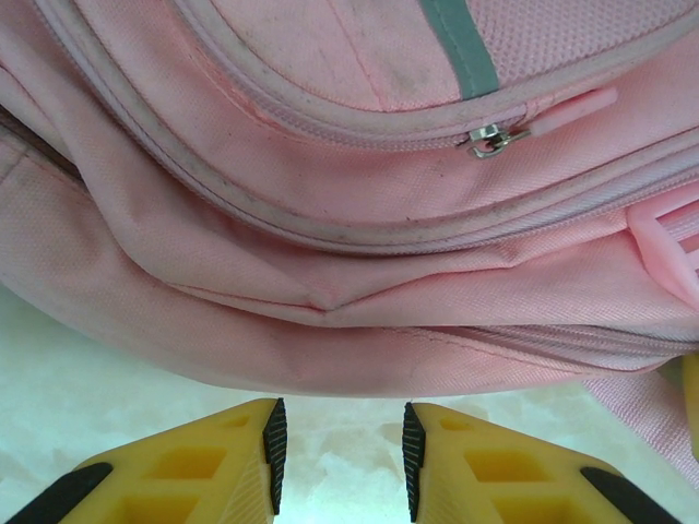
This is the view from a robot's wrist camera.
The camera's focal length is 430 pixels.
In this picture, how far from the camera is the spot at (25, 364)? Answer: around 136 mm
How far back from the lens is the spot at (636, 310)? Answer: around 119 mm
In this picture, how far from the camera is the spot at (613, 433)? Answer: around 159 mm
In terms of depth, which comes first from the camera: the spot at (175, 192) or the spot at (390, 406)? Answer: the spot at (175, 192)
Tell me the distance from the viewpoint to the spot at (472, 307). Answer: around 115 mm
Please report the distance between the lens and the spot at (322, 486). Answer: around 146 mm
